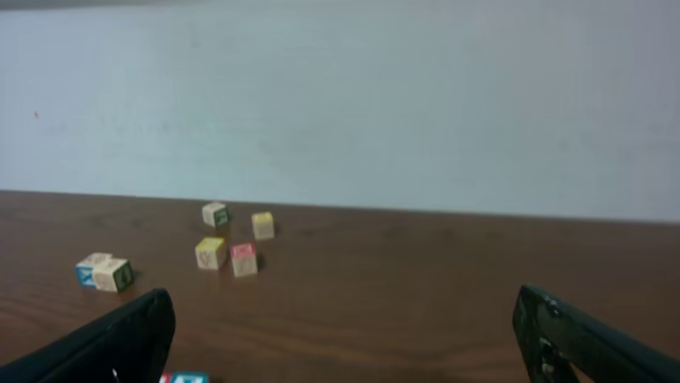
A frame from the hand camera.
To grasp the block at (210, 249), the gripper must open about 0.038 m.
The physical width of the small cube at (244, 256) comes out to 0.032 m.
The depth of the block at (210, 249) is 0.461 m.
